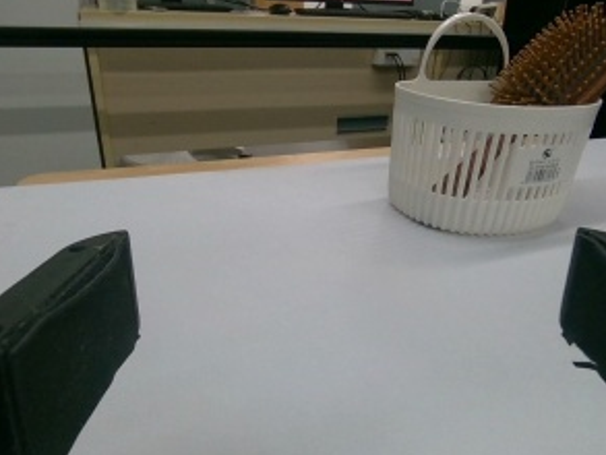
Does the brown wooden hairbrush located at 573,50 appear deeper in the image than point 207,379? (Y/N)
Y
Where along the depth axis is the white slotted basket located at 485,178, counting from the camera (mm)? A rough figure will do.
324 mm
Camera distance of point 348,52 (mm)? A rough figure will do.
1533 mm
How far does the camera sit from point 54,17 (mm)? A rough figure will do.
1158 mm
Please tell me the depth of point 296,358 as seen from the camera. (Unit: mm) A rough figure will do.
224 mm
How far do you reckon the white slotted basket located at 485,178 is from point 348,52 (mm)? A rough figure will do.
1336 mm
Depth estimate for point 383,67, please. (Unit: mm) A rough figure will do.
1599 mm
